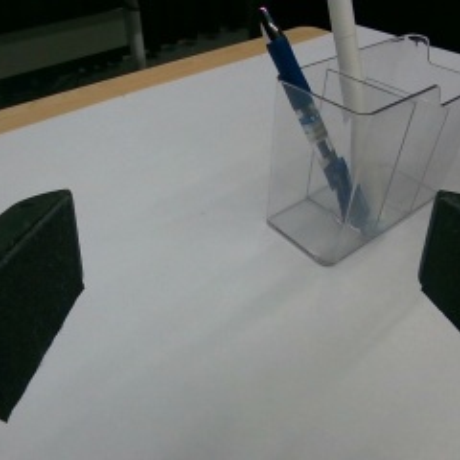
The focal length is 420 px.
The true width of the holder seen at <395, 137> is 148 mm.
